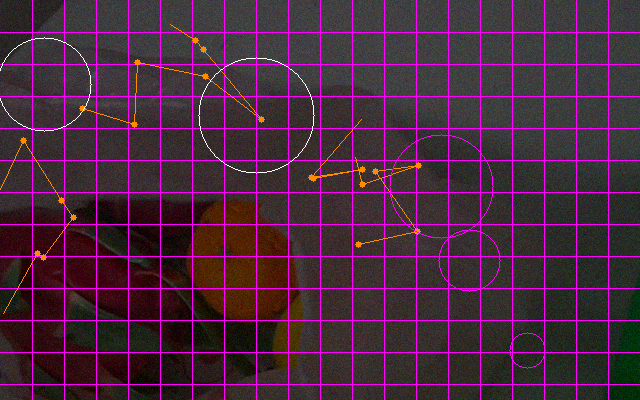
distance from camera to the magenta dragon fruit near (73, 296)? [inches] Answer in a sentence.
In camera coordinates, the magenta dragon fruit near (73, 296) has a depth of 10.6 in.
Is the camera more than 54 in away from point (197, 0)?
no
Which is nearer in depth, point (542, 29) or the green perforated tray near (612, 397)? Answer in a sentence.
Comparing point (542, 29) with the green perforated tray near (612, 397), the nearer to the camera is the green perforated tray near (612, 397).
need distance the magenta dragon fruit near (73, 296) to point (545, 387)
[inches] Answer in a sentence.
The actual distance between the magenta dragon fruit near (73, 296) and point (545, 387) is close to 9.6 in.
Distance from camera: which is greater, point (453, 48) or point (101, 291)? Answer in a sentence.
Of point (453, 48) and point (101, 291), the one sitting further away is point (453, 48).
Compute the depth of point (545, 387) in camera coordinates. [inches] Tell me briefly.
Looking through the camera, point (545, 387) is about 11.3 in away.
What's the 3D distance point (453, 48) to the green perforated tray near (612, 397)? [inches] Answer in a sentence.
The vector from point (453, 48) to the green perforated tray near (612, 397) has a length of 12.0 in.
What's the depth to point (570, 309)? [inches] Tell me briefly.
Point (570, 309) has a depth from the camera of 12.1 in.
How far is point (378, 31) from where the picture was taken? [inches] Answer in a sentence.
Seen from the camera, point (378, 31) lies at a depth of 18.4 in.
